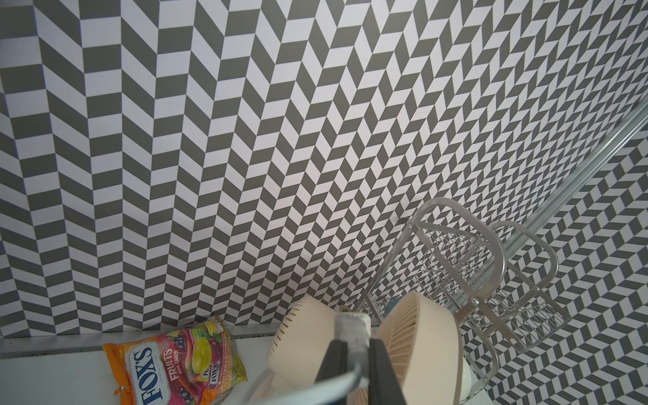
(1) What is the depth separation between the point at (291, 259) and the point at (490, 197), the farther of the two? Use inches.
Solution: about 4.7in
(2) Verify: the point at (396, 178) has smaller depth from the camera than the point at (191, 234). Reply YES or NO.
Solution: NO
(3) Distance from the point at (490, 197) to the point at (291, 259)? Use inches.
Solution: about 18.9in
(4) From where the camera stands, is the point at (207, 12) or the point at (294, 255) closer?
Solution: the point at (207, 12)
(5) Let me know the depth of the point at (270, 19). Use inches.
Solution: about 8.4in
